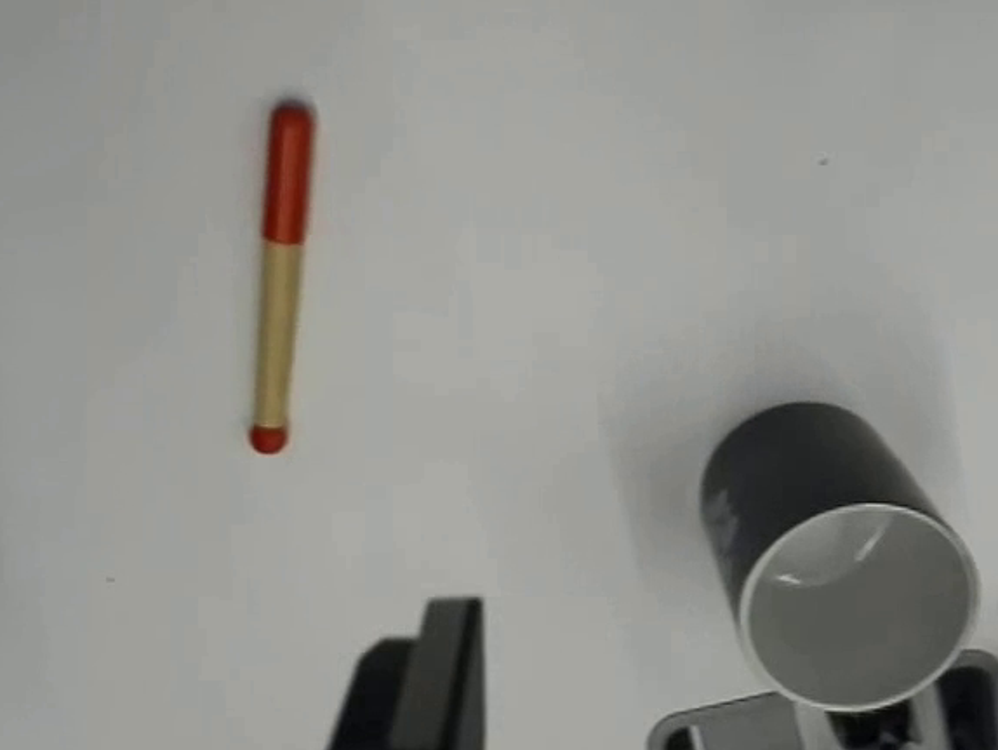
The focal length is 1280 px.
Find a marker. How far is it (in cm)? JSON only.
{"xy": [289, 119], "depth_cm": 44.0}
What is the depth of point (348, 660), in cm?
55.7
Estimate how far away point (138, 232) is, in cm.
47.4
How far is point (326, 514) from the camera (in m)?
0.53
